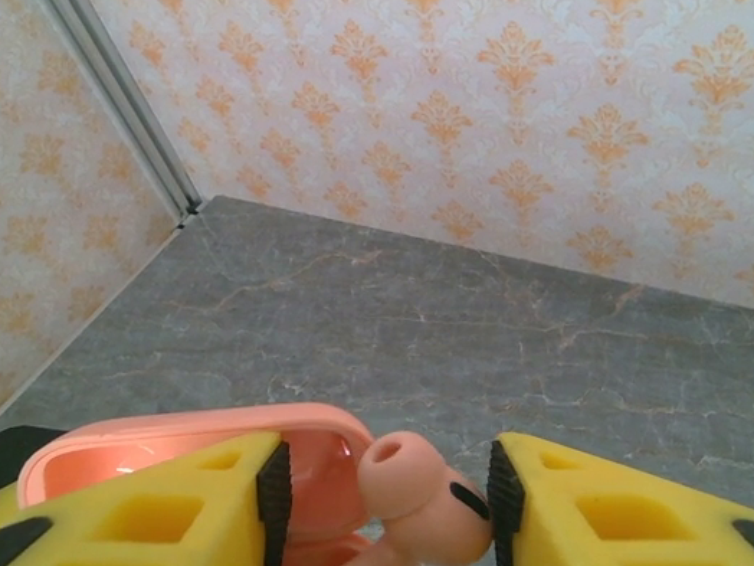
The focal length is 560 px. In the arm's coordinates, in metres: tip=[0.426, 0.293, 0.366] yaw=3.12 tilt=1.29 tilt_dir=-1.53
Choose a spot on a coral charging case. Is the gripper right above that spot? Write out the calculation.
Coral charging case: pixel (328, 442)
Going straight down, the gripper lands at: (389, 459)
Error right in the image: about -0.009 m
Error up in the image: about 0.002 m
Image right, in the arm's axes = (cos(yaw), sin(yaw)) = (cos(3.12), sin(3.12)) = (-1.000, 0.022)
Image up, in the arm's axes = (-sin(yaw), cos(yaw)) = (-0.022, -1.000)
Move = error right * image right + error up * image up = -0.009 * (-1.000, 0.022) + 0.002 * (-0.022, -1.000) = (0.009, -0.002) m
Target = tip + move = (0.426, 0.293) + (0.009, -0.002) = (0.435, 0.291) m
Distance to move = sqrt(0.009^2 + (-0.002)^2) = 0.009 m
Lined up (within 0.02 m)? 0.009 < 0.02, so yes
